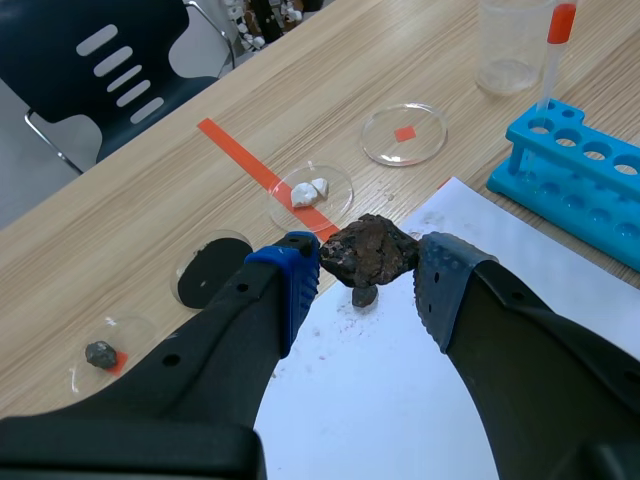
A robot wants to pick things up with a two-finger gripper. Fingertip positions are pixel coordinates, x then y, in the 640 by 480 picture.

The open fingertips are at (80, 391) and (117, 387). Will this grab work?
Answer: No

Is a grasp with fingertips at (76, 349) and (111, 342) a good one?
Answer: No

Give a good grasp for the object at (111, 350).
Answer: [[93, 379], [120, 336]]

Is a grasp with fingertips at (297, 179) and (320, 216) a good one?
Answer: Yes

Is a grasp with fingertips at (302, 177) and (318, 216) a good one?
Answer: Yes

